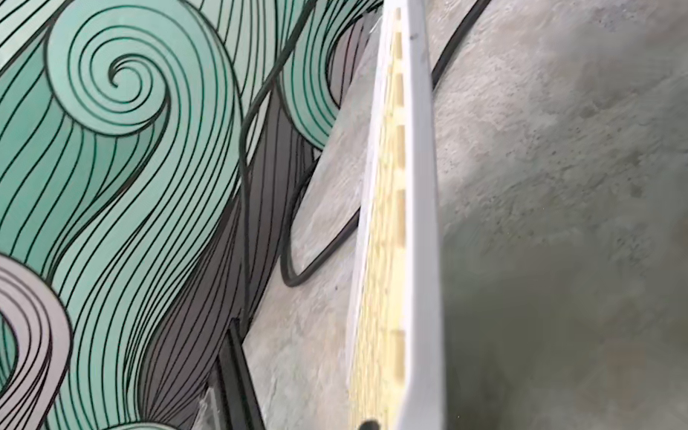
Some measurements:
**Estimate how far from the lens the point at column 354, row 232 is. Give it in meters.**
It's about 0.379 meters away.

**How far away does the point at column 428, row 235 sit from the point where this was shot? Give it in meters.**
It's about 0.076 meters away.

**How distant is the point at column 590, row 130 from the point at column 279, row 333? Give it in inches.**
It's about 12.1 inches.

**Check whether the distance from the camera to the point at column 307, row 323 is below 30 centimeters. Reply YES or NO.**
NO

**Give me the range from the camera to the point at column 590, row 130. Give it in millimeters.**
About 211 millimeters.

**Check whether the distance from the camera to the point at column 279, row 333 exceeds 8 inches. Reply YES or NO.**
YES

